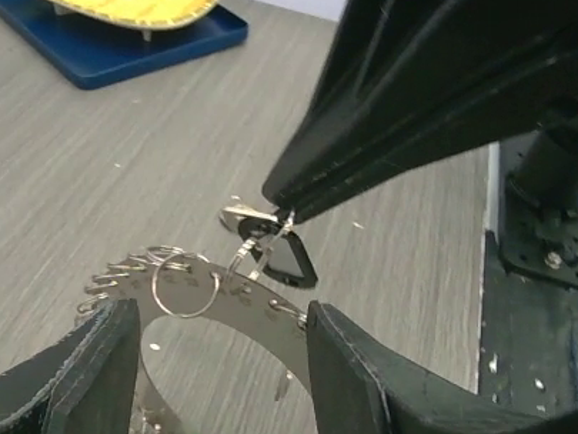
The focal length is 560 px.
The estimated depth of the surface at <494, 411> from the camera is 76 mm.
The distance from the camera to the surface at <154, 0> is 620 mm.
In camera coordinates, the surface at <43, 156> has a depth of 428 mm.
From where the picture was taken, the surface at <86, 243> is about 370 mm away.
